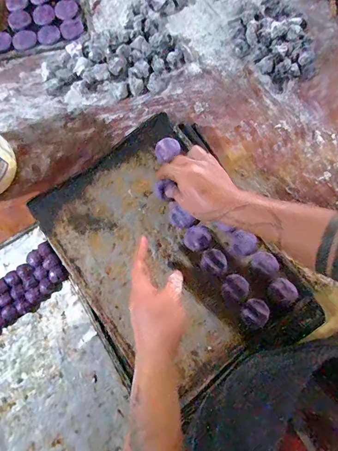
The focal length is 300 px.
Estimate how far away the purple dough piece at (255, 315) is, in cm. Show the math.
Edges: (255, 298), (255, 330)
Actual size ≈ 5.4 cm
Apparent size = 330 - 298 = 32 px
Distance from the camera = focal length × actual size / apparent size = 300 × 5.4 / 32 = 50.6 cm
